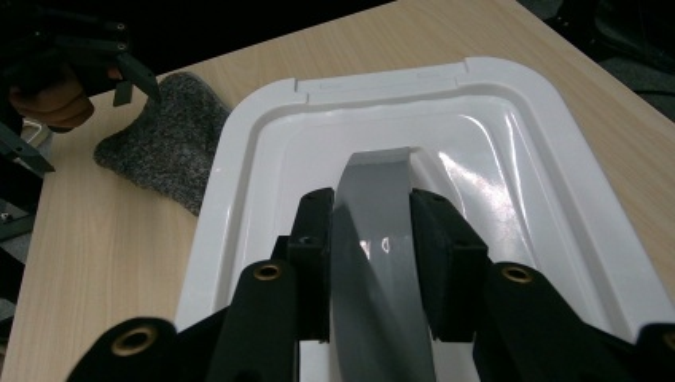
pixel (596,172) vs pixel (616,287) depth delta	4.0 cm.
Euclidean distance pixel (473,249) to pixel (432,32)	42.9 cm.
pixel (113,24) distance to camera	28.5 cm.
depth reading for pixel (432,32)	43.2 cm.
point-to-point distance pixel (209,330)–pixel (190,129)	31.1 cm.
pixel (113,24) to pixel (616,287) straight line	36.3 cm.
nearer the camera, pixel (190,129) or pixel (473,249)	Pixel (473,249).
